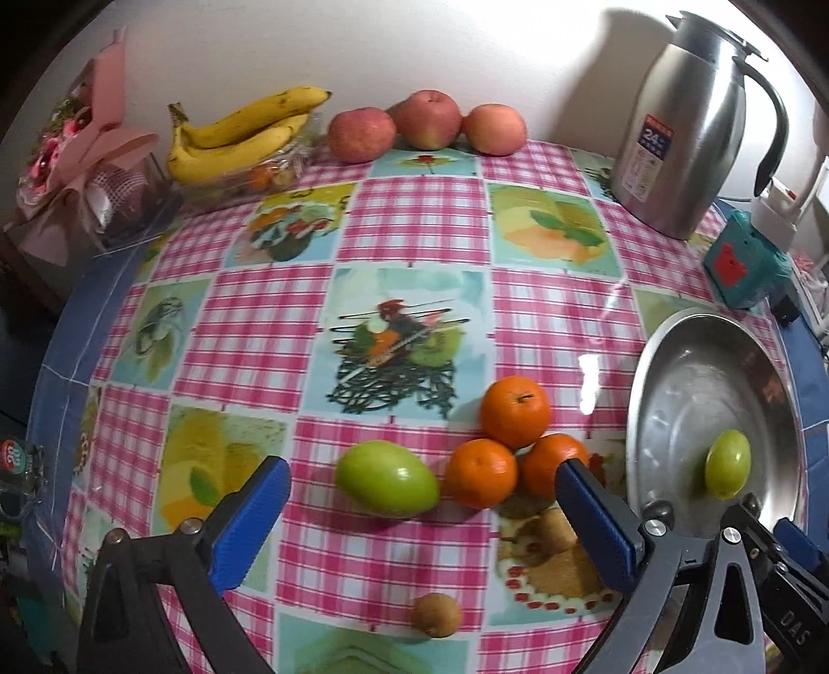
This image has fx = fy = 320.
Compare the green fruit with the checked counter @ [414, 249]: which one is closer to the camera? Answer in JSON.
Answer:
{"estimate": "green fruit"}
